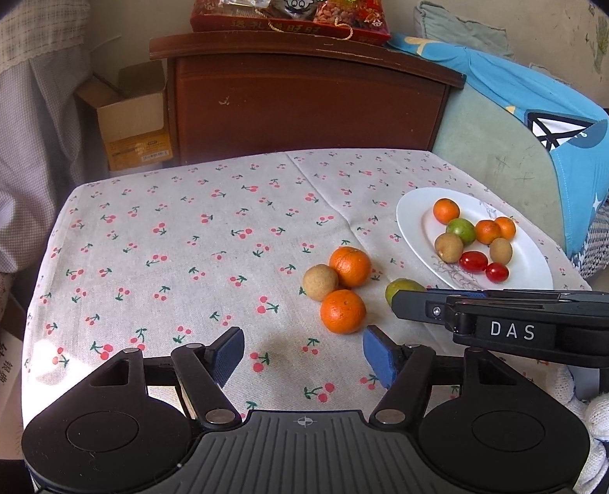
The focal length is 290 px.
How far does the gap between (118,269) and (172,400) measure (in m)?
0.124

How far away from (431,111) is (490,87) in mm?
122

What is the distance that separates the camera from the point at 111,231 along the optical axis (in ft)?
0.758

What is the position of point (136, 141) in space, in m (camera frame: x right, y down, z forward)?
(-0.298, -0.191, 0.431)

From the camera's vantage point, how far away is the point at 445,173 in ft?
1.394

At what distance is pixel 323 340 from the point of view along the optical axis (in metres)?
0.182

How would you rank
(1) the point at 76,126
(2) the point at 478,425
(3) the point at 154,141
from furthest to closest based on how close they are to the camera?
(3) the point at 154,141, (1) the point at 76,126, (2) the point at 478,425

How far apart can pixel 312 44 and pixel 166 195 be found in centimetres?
25.3

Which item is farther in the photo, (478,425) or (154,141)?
(154,141)

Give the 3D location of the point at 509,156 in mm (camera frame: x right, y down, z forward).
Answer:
(314, -144, 351)

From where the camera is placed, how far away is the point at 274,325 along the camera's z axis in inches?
7.32

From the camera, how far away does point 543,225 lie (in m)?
0.313

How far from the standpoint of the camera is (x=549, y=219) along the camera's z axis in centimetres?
30.1

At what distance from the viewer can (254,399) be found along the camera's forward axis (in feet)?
0.477

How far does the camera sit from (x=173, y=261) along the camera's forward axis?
0.215 meters

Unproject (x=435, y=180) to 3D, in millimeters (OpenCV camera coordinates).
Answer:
(194, -100, 392)

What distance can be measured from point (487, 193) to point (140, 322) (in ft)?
1.564

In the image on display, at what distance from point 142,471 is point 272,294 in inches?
6.67

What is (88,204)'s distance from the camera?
0.254 meters

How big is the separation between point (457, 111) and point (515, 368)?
0.443 m

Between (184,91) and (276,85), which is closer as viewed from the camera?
(184,91)

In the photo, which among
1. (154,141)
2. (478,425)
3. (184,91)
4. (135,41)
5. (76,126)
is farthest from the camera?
(135,41)
